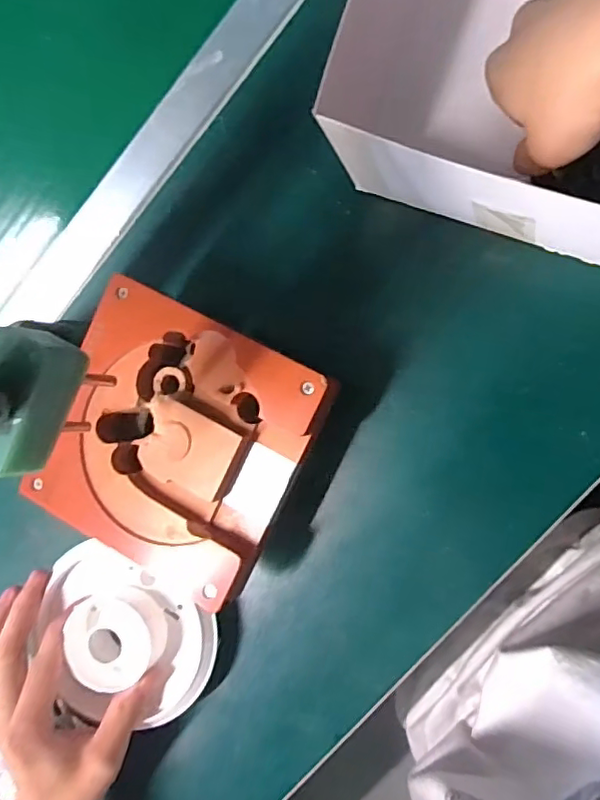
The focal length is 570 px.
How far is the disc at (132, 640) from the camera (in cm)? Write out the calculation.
Edge pixels: (46, 587), (203, 691)
Real size ≈ 12.3 cm
Apparent size = √((203 − 46)² + (691 − 587)²) = 188 px
Depth = focal length × real size ÷ apparent size = 570 × 12.3 ÷ 188 = 37.3 cm
